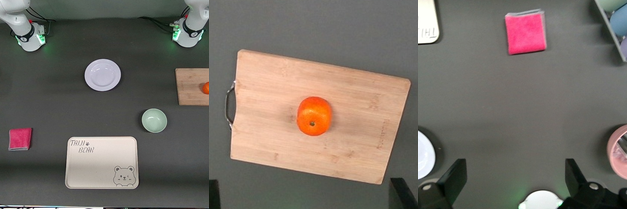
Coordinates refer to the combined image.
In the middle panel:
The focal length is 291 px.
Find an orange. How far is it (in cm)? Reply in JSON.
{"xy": [315, 115], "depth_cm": 51.0}
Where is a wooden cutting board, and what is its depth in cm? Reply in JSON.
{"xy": [269, 130], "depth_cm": 59.2}
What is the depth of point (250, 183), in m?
0.649
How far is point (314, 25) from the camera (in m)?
0.532
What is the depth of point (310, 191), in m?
0.650
